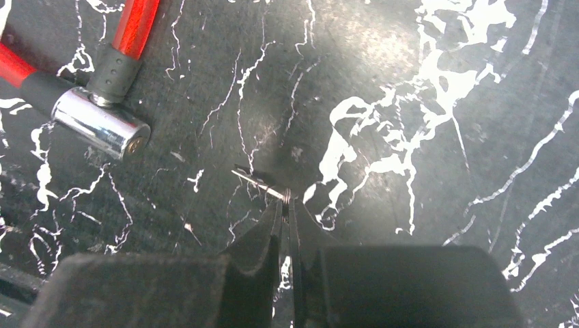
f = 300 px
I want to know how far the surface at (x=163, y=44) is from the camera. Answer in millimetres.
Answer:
Around 154mm.
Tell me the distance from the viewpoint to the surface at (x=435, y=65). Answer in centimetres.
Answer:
Around 14.7cm.
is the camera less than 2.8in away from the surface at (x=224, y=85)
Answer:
No.
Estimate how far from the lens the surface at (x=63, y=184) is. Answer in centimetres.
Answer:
Around 18.9cm.
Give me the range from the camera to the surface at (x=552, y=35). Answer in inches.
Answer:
Around 5.4in.
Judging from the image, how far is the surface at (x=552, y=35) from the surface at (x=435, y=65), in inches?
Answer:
Around 2.1in.
